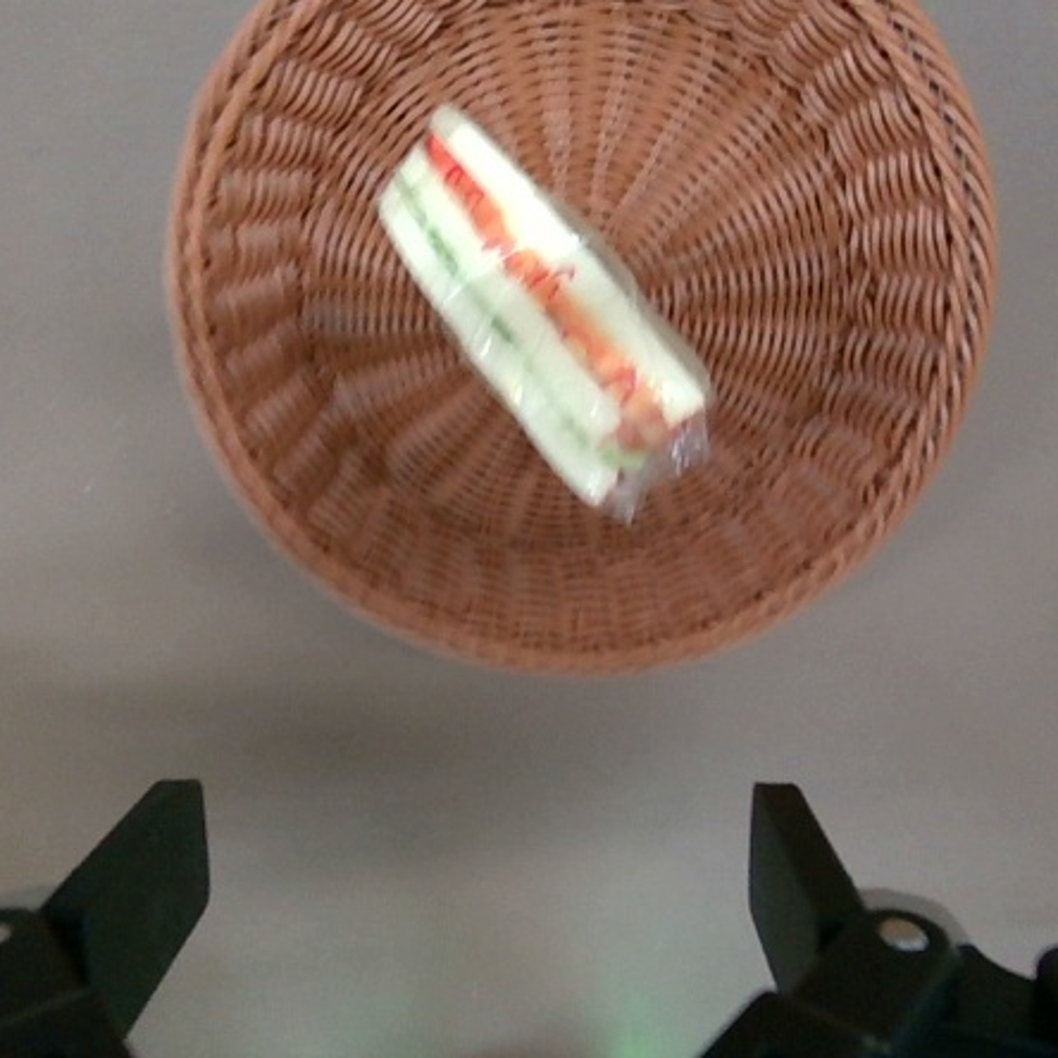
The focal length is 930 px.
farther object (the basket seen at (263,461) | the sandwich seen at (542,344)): The basket
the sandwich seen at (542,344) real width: 5.5 centimeters
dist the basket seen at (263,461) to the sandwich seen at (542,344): 13.3 centimeters
